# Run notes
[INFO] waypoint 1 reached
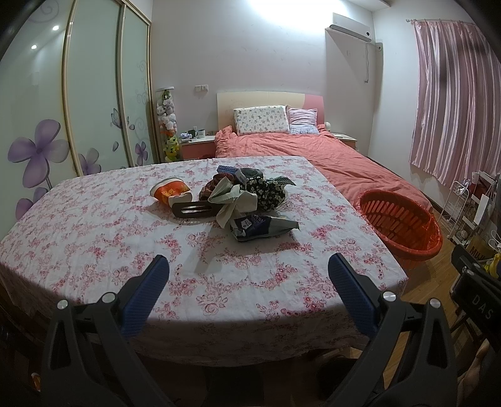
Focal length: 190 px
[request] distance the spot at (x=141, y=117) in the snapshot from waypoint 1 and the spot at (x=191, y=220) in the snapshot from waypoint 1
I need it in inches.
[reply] 81.2 in
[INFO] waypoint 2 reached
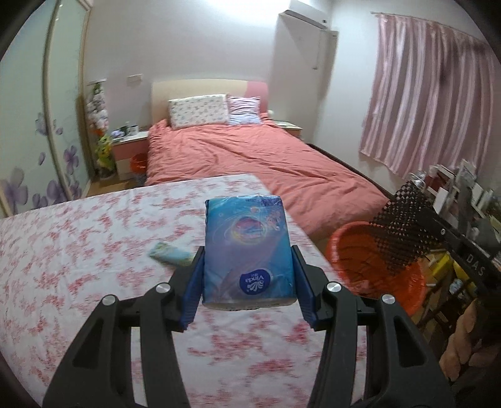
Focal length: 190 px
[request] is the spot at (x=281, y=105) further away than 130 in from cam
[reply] no
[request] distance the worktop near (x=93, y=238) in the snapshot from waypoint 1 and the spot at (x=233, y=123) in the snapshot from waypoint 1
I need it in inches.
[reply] 87.9 in
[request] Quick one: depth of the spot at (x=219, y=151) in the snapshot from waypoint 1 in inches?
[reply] 66.7 in
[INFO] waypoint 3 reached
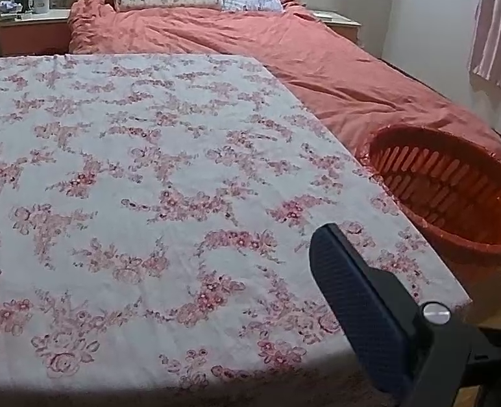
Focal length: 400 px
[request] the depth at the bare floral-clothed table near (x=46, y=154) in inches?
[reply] 13.9 in
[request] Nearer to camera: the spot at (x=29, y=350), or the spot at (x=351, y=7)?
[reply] the spot at (x=29, y=350)
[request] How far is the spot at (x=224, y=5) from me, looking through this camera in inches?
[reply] 85.0 in
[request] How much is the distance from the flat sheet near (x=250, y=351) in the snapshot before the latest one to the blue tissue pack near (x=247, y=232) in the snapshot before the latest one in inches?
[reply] 7.4 in
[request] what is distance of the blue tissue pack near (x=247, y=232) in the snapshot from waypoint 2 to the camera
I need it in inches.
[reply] 4.0 in
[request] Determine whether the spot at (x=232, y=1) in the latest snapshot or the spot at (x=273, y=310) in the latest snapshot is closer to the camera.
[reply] the spot at (x=273, y=310) in the latest snapshot
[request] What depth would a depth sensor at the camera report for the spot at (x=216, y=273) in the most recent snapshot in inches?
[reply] 11.2 in
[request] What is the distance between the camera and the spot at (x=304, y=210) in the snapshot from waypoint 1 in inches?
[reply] 15.3 in
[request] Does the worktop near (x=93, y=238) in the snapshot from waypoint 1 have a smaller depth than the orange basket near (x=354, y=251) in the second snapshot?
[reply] yes
